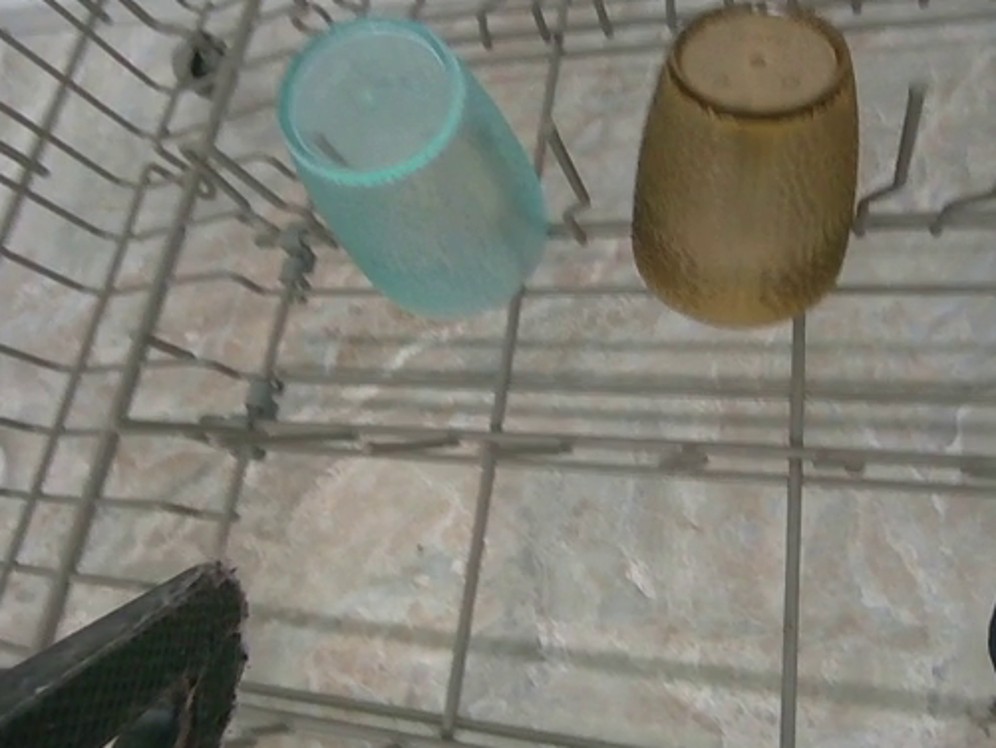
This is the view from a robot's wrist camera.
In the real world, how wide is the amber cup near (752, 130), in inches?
Around 2.5 in
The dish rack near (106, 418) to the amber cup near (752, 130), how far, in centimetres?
Around 35.3 cm
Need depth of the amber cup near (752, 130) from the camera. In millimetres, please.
Around 200 mm
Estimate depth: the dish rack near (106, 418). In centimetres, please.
Around 38.4 cm
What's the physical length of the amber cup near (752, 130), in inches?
Around 3.8 in
